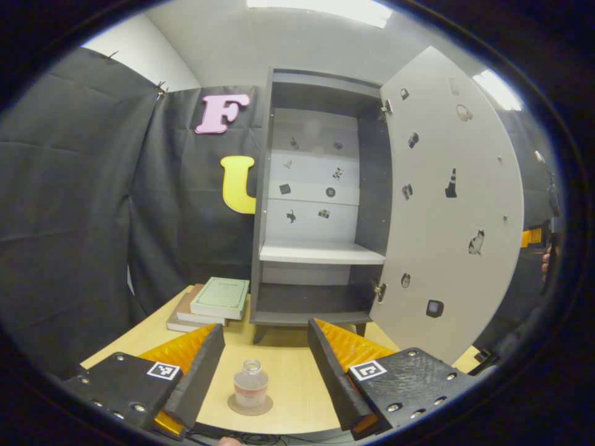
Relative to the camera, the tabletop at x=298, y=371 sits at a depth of 42.1 cm.
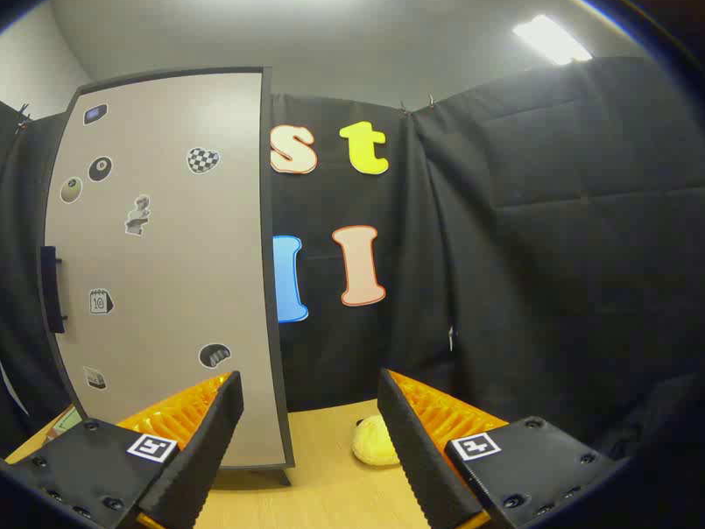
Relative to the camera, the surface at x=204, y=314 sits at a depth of 33.5 cm.
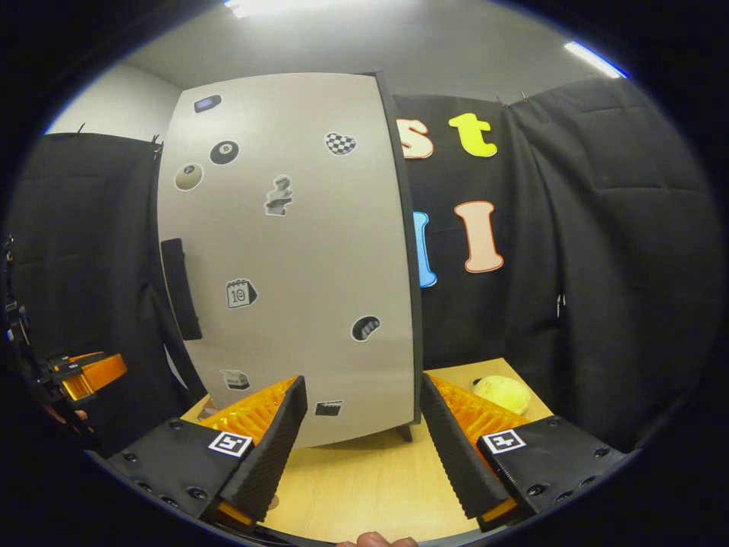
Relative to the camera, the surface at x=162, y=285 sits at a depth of 80.7 cm.
